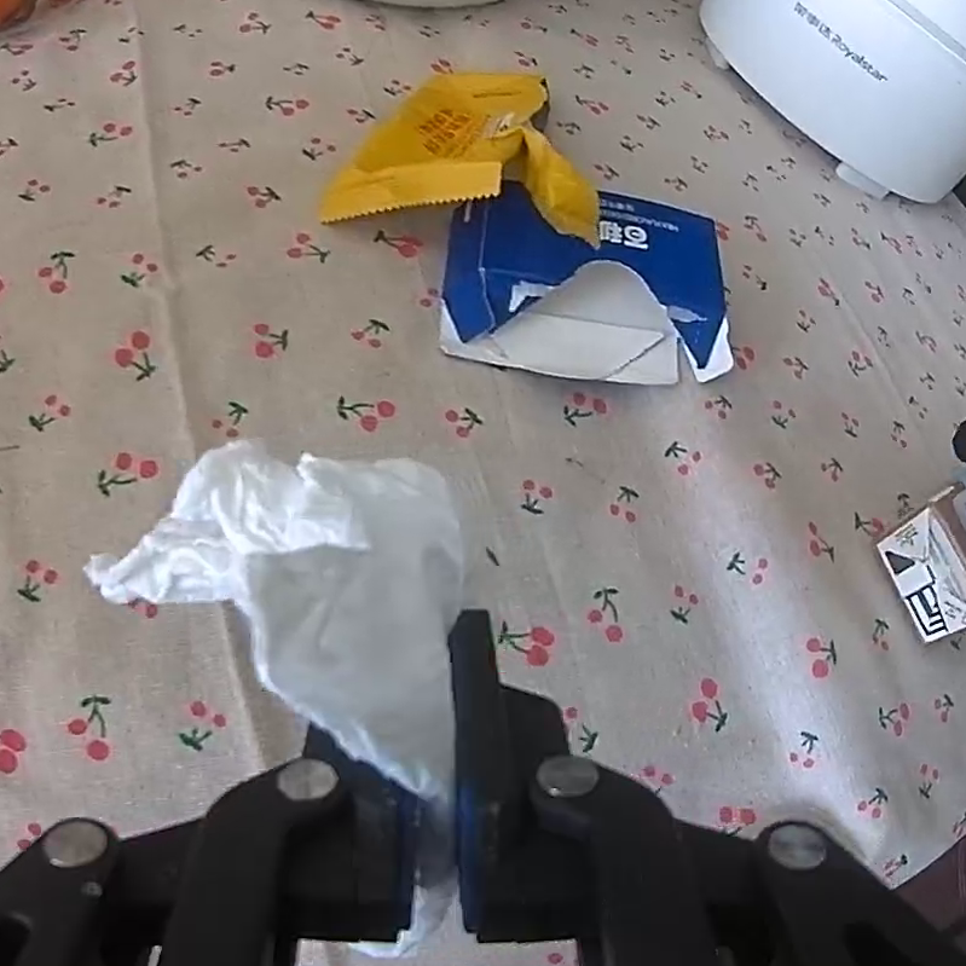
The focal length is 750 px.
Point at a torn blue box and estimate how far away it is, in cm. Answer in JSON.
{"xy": [588, 279], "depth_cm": 24.9}
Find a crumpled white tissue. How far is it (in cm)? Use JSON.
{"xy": [335, 567], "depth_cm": 10.2}
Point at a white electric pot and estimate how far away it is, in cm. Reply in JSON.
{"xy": [879, 47], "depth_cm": 30.7}
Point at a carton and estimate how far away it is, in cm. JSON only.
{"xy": [950, 567], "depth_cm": 21.6}
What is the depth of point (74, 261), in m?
0.23
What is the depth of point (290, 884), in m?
0.07
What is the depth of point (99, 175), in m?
0.25
